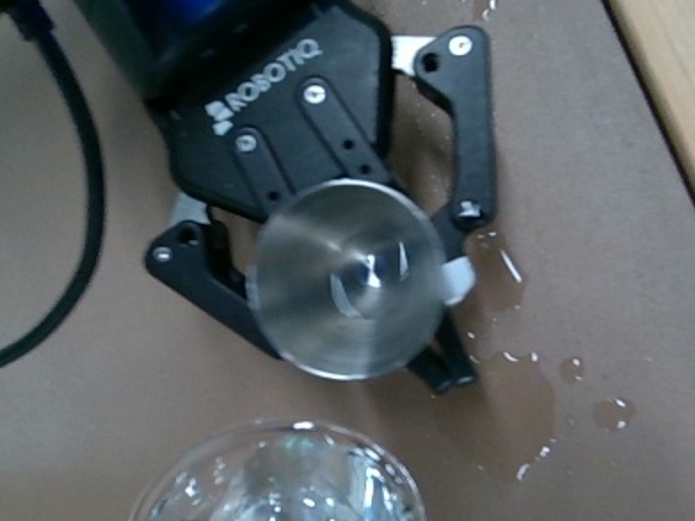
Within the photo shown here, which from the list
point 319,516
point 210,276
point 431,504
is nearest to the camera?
point 319,516

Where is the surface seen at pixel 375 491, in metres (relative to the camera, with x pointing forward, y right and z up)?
(0.154, 0.007, -0.053)

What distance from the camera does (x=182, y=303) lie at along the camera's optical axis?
0.322 metres

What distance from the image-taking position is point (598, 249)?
10.10 inches

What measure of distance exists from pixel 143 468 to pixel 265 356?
0.087 metres

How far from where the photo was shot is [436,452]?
0.273 metres

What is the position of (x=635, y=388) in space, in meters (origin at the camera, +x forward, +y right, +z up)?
(0.248, 0.105, -0.047)

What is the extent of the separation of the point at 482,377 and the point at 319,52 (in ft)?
0.484

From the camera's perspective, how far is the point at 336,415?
289 millimetres

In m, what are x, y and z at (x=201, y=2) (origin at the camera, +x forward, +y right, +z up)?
(0.159, -0.033, 0.058)

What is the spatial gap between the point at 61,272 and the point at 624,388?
27.0cm

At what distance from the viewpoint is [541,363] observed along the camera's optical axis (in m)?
0.261

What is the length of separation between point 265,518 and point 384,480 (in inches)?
1.18

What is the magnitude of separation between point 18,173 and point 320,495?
28.9cm

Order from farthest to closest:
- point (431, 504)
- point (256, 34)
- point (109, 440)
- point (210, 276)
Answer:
point (109, 440) > point (431, 504) > point (210, 276) > point (256, 34)

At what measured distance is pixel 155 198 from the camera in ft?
1.088

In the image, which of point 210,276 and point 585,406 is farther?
point 585,406

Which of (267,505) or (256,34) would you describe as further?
(256,34)

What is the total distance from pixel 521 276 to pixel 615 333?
4.0cm

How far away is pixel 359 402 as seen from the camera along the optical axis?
286 mm

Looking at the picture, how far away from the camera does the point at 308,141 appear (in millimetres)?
176

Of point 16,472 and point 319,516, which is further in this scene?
point 16,472

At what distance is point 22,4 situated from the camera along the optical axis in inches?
7.12
